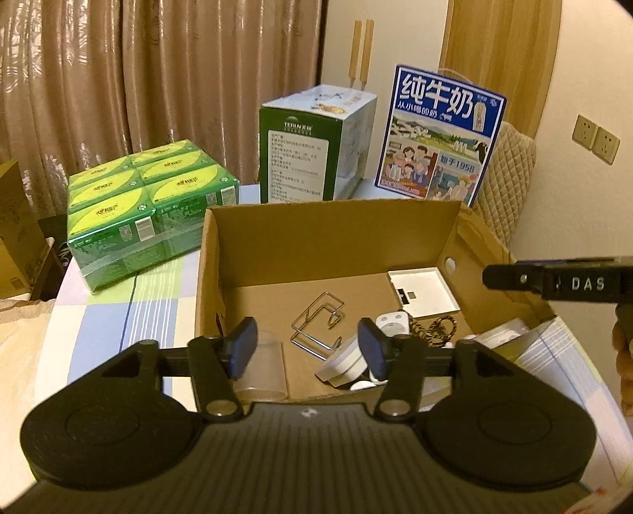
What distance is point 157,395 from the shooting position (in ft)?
0.19

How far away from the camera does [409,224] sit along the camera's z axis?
1.226 feet

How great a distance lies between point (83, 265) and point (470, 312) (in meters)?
0.53

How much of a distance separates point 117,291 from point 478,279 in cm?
50.0

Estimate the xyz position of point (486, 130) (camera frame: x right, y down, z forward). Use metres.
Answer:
(0.346, -0.237, 0.465)

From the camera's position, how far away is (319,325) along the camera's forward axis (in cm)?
35.5

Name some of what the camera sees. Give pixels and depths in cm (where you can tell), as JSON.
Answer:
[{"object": "checked tablecloth", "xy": [158, 300], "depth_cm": 35.8}, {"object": "cardboard box", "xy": [332, 233], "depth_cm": 35.7}, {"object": "clear plastic cup", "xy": [263, 369]}]

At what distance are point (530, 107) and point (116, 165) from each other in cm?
110.2

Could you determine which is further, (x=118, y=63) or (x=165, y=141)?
(x=165, y=141)

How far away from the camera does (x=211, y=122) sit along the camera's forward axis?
3.920 ft

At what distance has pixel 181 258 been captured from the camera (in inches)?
16.50

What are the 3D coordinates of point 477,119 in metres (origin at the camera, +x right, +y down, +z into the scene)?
(0.323, -0.256, 0.460)

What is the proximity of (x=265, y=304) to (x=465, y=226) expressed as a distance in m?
0.29

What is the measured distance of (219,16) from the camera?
887 millimetres

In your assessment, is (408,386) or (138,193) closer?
(408,386)

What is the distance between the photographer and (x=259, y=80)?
111.0 centimetres

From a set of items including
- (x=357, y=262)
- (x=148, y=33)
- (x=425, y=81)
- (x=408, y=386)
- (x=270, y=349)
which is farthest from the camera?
(x=148, y=33)

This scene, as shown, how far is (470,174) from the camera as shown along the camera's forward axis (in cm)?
53.3
